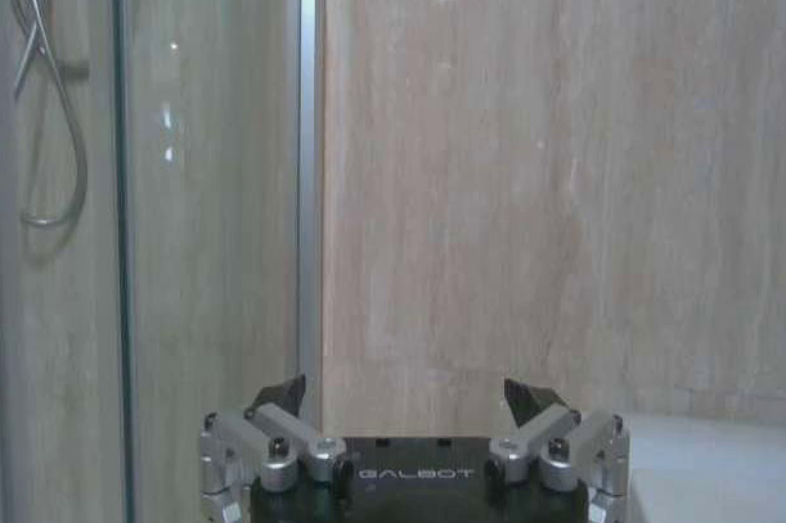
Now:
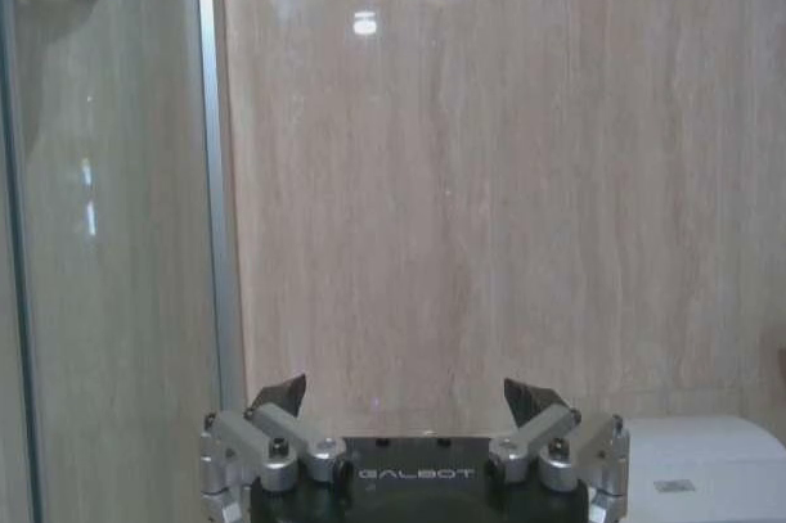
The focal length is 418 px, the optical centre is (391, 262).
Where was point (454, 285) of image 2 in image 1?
[560, 242]
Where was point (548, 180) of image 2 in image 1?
[686, 131]
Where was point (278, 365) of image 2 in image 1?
[358, 303]
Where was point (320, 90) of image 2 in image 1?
[424, 7]
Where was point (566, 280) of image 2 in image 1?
[697, 252]
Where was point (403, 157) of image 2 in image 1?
[512, 89]
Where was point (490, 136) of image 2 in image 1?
[619, 73]
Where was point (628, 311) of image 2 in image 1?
[774, 299]
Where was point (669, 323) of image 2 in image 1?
out of view
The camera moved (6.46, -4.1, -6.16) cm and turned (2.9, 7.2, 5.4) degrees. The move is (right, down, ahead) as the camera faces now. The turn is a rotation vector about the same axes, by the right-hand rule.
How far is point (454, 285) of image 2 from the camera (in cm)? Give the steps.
Same point in image 1: (560, 242)
Lens distortion: small
Without the rotation = (560, 242) rotated by (-2.9, -7.2, -5.4) degrees = (500, 251)
Parallax in x = 500 - 454 = 46 px
Pixels from centre = 500 - 391 = 109 px
Depth = (focal length * move right - pixels from centre * move ahead) / parallax = (418 * 6.46 - 109 * (-6.16)) / 46 = (2700.28 - (-671.44)) / 46 = 3371.72 / 46 = 73.3 cm
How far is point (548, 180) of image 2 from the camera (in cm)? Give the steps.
Same point in image 1: (686, 131)
Lens distortion: small, but non-square pixels can throw off triangulation
Estimated depth: about 71.7 cm
